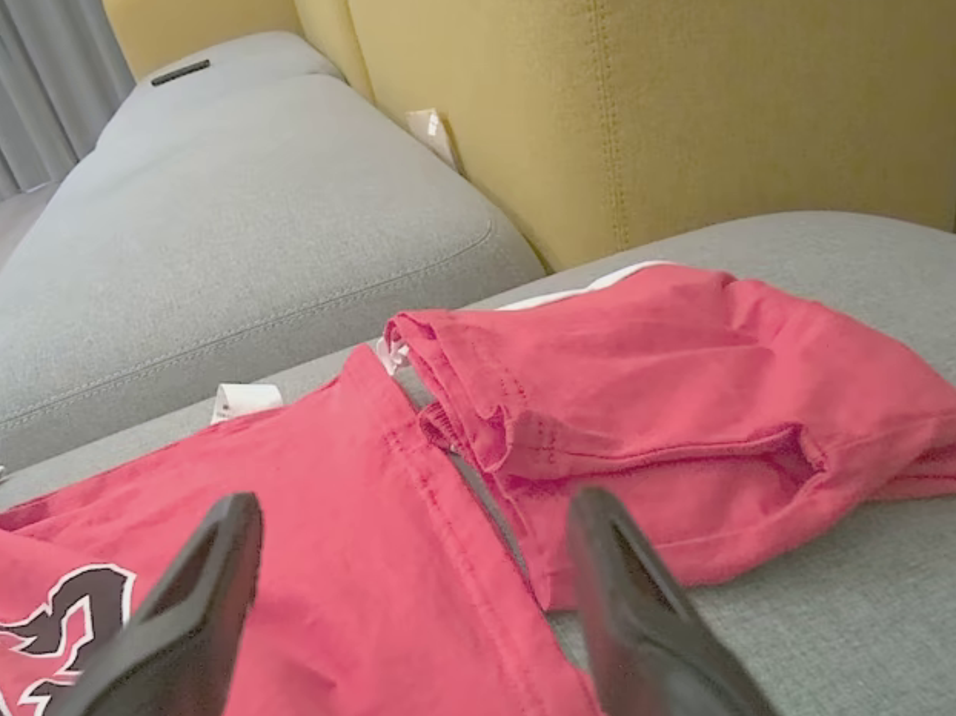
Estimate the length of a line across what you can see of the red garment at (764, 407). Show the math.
Physical size: about 14.7 cm
Edge pixels: (474, 465), (937, 373)
Size in pixels = sqrt((937 - 474)^2 + (465 - 373)^2) = 472 px
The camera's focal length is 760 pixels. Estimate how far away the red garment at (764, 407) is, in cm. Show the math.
Depth = focal length * physical size / size in pixels = 760 * 14.7 / 472 = 23.7 cm
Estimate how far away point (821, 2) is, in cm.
46.9
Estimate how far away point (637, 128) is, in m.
0.51
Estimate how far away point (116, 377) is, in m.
0.59
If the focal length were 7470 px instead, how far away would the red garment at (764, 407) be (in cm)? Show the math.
Depth = focal length * physical size / size in pixels = 7470 * 14.7 / 472 = 232.6 cm
